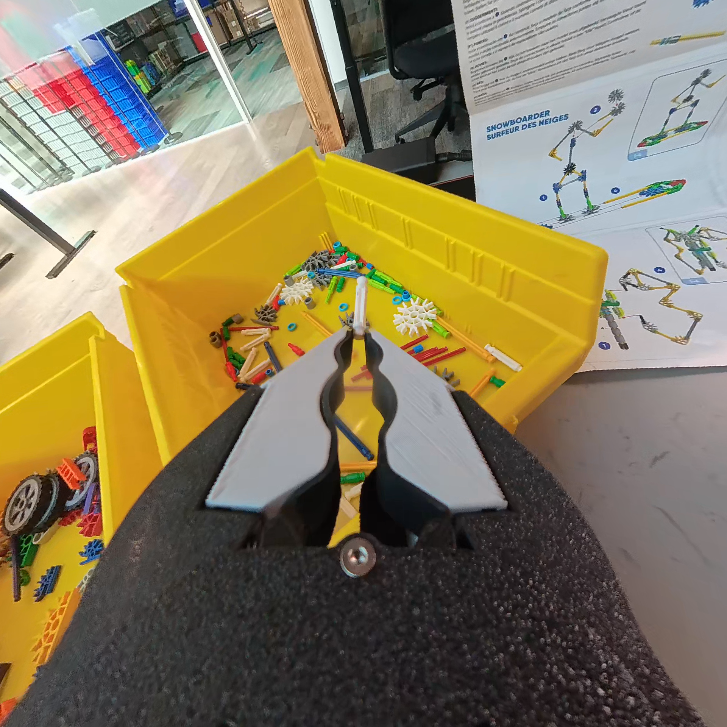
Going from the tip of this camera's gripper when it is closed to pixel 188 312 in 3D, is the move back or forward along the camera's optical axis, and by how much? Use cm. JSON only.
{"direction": "forward", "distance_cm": 15.9}

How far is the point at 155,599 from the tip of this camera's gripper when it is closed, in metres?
0.121

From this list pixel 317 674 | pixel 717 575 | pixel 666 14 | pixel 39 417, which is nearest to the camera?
pixel 317 674

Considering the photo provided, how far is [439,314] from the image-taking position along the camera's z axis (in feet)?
0.865

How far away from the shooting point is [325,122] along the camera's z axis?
2039 mm

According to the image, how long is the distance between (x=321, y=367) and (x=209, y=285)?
10.22 inches

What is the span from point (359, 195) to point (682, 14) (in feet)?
0.761

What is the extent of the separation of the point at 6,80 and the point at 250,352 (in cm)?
530.3

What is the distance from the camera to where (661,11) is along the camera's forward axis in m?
0.194

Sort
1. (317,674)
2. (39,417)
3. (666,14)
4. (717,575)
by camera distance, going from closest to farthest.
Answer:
(317,674), (717,575), (666,14), (39,417)

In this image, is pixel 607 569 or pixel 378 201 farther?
pixel 378 201

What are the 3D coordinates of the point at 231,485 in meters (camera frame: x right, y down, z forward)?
(-0.029, 0.027, 0.068)

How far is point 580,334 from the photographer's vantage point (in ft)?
0.553

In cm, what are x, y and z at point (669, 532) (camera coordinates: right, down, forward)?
(15.7, 8.7, 15.6)

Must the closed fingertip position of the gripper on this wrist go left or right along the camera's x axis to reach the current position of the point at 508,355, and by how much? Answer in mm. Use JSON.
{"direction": "right", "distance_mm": 107}

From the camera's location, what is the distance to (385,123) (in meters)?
2.177

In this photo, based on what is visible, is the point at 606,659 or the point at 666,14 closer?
the point at 606,659

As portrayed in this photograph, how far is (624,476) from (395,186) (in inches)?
9.31

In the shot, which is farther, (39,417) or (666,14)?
(39,417)

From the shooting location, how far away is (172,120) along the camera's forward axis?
13.013 ft

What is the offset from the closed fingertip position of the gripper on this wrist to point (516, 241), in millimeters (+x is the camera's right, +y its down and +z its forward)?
(84, -53, 15)

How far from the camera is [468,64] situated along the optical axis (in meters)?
0.232

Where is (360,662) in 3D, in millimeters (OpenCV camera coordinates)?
(0, 40, 41)

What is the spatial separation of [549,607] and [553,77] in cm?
33.9

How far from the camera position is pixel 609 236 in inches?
10.37

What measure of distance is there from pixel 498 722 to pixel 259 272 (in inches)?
13.78

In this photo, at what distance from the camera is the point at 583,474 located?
180mm
